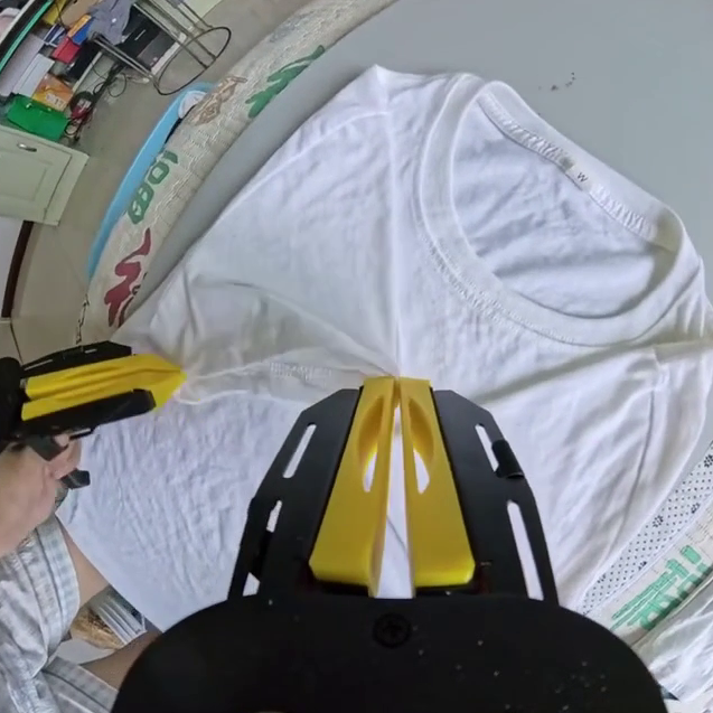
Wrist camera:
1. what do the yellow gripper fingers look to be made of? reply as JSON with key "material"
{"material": "plastic"}
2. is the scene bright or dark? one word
Bright
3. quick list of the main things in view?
white T-shirt, two yellow-and-black grippers, a hand, grey surface, background clutter
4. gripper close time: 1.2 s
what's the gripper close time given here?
The gripper close time is 1.2 s.
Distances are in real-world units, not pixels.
5. How far is the spot at (650, 196) to the spot at (428, 502)?
Straight line: 21.8 centimeters.
